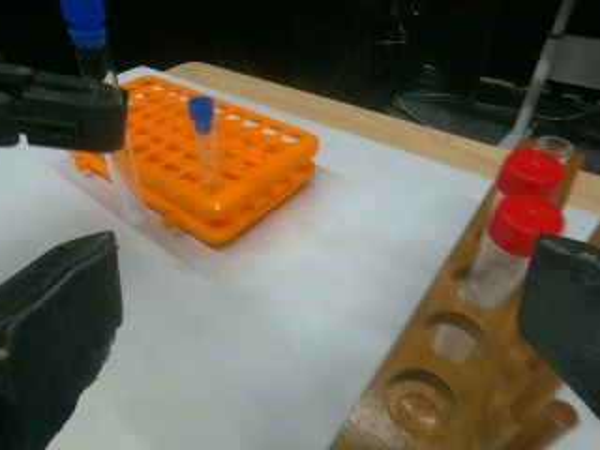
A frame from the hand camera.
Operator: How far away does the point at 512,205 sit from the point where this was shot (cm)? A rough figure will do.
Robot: 14 cm
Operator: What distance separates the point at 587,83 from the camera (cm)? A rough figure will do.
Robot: 142 cm
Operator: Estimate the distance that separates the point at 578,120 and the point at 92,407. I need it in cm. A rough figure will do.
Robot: 203 cm
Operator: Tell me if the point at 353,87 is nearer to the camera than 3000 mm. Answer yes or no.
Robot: Yes
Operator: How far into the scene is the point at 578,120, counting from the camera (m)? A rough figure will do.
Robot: 1.73 m
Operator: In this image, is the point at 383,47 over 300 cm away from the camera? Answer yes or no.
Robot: No
